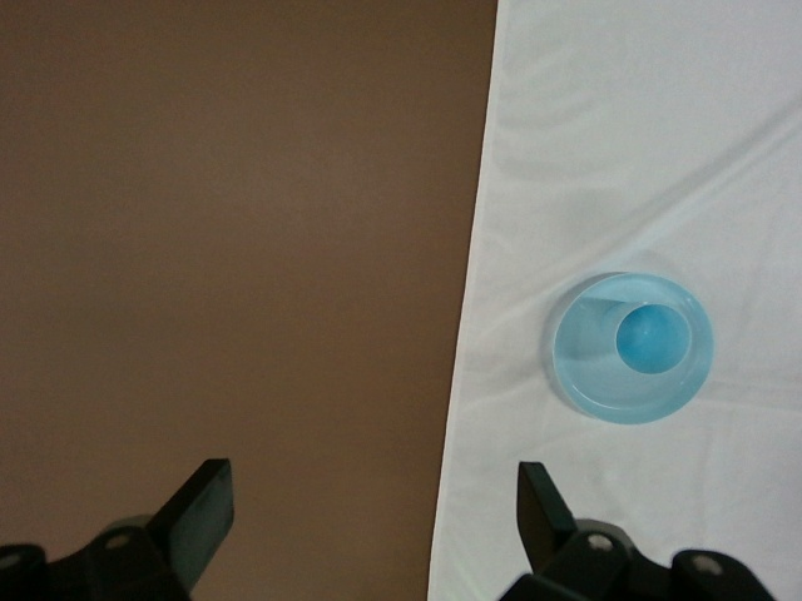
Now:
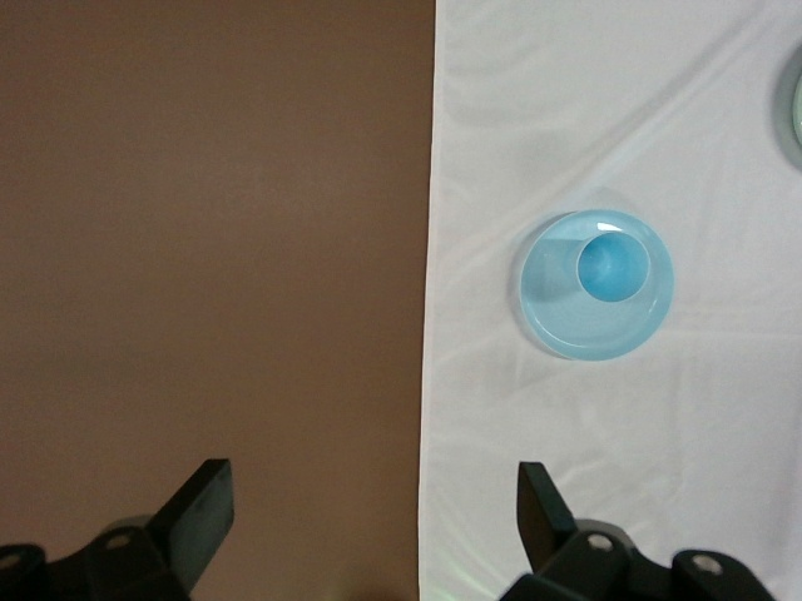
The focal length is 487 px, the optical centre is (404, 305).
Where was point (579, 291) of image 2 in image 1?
[613, 353]
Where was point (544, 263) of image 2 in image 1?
[580, 321]
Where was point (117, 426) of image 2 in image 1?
[145, 440]
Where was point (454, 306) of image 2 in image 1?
[485, 355]
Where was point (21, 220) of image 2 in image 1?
[71, 235]
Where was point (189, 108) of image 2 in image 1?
[240, 139]
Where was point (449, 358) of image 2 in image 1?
[475, 406]
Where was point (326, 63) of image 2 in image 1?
[378, 105]
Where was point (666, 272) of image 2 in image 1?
[705, 341]
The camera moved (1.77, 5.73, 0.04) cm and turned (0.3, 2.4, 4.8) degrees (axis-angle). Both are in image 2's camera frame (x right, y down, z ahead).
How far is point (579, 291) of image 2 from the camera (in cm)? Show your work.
In image 1: (613, 353)
Lens distortion: small
Without the rotation = (613, 353) rotated by (-0.3, -2.4, -4.8) degrees = (593, 338)
Shift in y = 338 − 291 = 47 px
Pixels from centre = 338 − 305 = 33 px
Depth = (focal length × move down − pixels from centre × move ahead) / shift = (487 × 5.73 − 33 × 0.04) / 47 = (2790.51 − 1.32) / 47 = 2789.19 / 47 = 59.3 cm
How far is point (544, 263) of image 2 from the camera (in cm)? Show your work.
In image 1: (580, 321)
Lens distortion: small
Without the rotation = (580, 321) rotated by (-0.3, -2.4, -4.8) degrees = (558, 310)
Shift in y = 310 − 263 = 47 px
Pixels from centre = 310 − 305 = 5 px
Depth = (focal length × move down − pixels from centre × move ahead) / shift = (487 × 5.73 − 5 × 0.04) / 47 = (2790.51 − 0.2) / 47 = 2790.31 / 47 = 59.4 cm
